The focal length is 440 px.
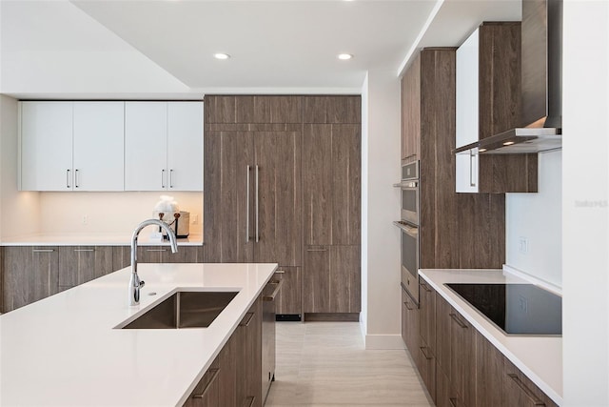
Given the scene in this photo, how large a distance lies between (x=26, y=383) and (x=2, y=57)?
461cm

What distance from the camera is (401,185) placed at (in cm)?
374

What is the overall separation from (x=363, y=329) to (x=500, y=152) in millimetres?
2351

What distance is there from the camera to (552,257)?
2480 millimetres

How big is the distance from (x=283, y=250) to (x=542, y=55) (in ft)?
10.6

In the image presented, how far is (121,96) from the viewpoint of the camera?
15.5 feet

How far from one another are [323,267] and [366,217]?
965mm

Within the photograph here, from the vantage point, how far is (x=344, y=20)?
281cm

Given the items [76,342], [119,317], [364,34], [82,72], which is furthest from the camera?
[82,72]

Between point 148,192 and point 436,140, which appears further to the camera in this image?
point 148,192

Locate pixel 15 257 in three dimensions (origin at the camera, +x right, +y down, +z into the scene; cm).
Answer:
(-303, 57, 459)

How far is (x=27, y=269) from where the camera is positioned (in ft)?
15.1

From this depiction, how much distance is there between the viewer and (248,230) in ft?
15.4

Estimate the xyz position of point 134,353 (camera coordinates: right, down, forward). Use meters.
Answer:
(-0.54, 0.48, 1.40)

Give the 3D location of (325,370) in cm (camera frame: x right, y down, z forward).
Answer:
(17, 134, 352)

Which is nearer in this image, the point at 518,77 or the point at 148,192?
the point at 518,77

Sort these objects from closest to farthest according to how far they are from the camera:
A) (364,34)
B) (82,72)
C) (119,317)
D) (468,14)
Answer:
(119,317) < (468,14) < (364,34) < (82,72)

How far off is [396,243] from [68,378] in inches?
124

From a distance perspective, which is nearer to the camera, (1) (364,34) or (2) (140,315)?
(2) (140,315)

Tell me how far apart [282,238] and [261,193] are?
0.53m

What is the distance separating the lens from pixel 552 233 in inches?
98.1

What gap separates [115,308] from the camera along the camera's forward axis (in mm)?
1946

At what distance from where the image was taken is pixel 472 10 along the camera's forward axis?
8.30 feet
